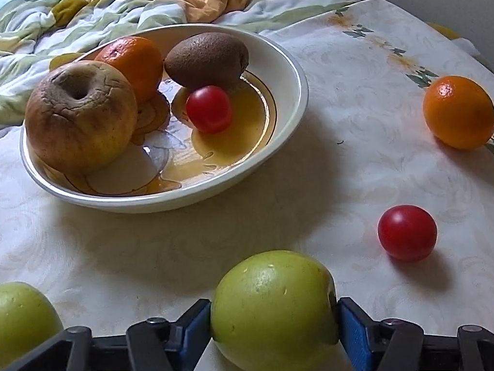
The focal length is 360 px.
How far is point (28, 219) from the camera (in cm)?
19.1
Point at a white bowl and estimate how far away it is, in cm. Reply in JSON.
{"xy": [270, 66], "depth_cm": 24.7}
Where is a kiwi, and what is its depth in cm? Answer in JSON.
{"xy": [203, 59], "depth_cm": 22.5}
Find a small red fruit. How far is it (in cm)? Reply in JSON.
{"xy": [405, 228], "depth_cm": 17.5}
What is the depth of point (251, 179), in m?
0.213
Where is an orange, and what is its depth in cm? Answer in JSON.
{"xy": [459, 112], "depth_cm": 21.4}
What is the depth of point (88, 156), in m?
0.175
